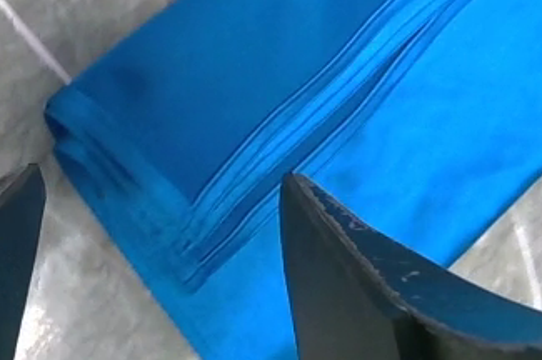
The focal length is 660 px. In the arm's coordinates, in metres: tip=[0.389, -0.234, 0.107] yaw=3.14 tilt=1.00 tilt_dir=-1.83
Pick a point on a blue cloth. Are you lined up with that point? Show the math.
Blue cloth: pixel (384, 52)
Where the gripper would land if it went straight down: (80, 173)
Offset right in the picture ~ 0.131 m
Offset up in the picture ~ 0.051 m
Picture right, in the arm's axes = (cos(yaw), sin(yaw)) = (cos(3.14), sin(3.14)) = (-1.000, 0.002)
Picture up, in the arm's axes = (-sin(yaw), cos(yaw)) = (-0.002, -1.000)
Move = offset right * picture right + offset up * picture up = 0.131 * (-1.000, 0.002) + 0.051 * (-0.002, -1.000) = (-0.131, -0.051) m
Target = tip + move = (0.389, -0.234) + (-0.131, -0.051) = (0.258, -0.285) m
Distance to move = sqrt((-0.131)**2 + (-0.051)**2) = 0.141 m
Lined up (within 0.02 m)? 0.141 >= 0.02, so no
